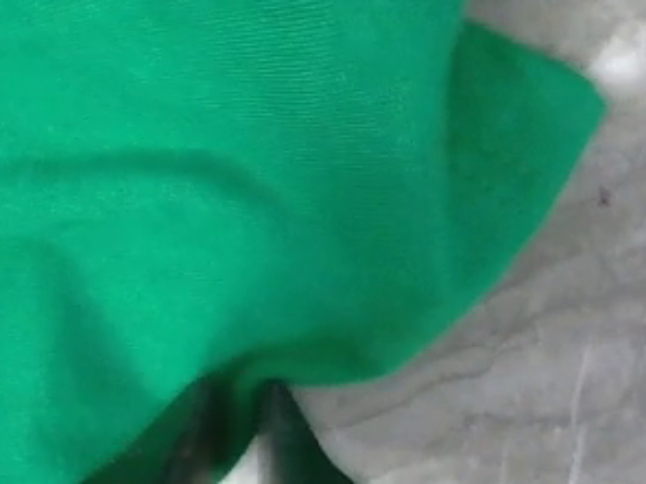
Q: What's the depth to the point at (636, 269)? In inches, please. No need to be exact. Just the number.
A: 5
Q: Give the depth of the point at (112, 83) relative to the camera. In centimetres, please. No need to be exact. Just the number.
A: 13
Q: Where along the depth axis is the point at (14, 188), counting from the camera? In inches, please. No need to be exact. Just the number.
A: 5
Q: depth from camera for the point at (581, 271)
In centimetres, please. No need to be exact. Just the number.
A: 14
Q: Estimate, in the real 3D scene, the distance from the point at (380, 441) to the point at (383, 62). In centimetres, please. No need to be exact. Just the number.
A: 7
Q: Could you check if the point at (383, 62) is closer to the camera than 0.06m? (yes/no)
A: No
